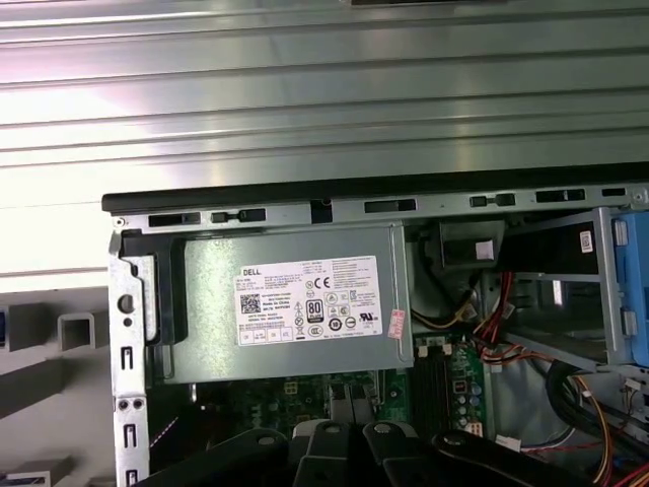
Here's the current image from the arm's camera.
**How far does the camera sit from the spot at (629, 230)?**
Approximately 0.212 meters.

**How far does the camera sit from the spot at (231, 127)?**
Approximately 0.380 meters.

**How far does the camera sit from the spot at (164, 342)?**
Approximately 0.203 meters.

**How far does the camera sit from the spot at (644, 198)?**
Approximately 0.213 meters.

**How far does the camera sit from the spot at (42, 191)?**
Approximately 0.374 meters.

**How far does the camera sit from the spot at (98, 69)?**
Approximately 0.380 meters.

